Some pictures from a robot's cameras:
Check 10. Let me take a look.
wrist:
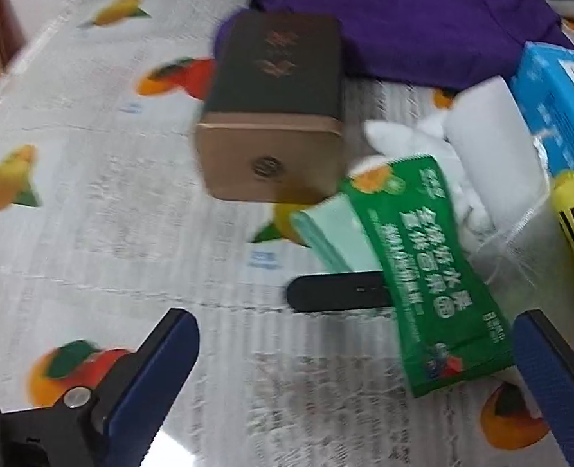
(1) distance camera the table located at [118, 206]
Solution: It's 0.238 m away.
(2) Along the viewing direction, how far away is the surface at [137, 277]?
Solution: About 0.213 m from the camera.
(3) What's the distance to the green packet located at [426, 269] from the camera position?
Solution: The camera is 0.183 m from the green packet located at [426, 269].
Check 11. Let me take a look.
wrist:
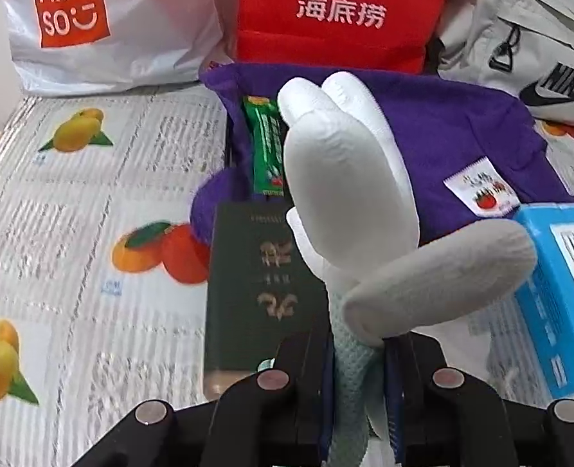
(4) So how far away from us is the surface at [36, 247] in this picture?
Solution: About 0.282 m from the camera.
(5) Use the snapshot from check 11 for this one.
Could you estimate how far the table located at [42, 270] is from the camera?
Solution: Roughly 0.271 m from the viewpoint.
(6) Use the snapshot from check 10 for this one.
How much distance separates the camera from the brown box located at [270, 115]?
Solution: About 0.192 m.
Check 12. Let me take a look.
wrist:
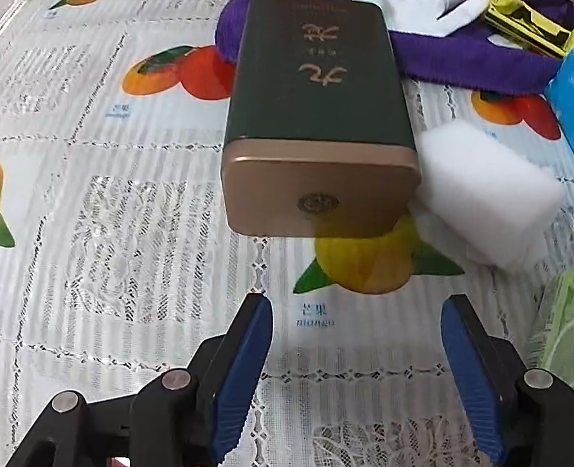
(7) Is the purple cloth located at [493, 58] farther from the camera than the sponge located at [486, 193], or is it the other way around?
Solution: Looks like the purple cloth.
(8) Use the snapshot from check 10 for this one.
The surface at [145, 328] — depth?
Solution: Looks like 0.198 m.
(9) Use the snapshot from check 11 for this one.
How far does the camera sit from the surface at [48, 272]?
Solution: 0.271 m, roughly.
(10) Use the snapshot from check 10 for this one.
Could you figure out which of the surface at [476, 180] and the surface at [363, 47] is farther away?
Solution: The surface at [363, 47] is more distant.
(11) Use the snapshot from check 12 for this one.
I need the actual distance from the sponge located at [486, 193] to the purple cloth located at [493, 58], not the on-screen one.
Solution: approx 0.129 m
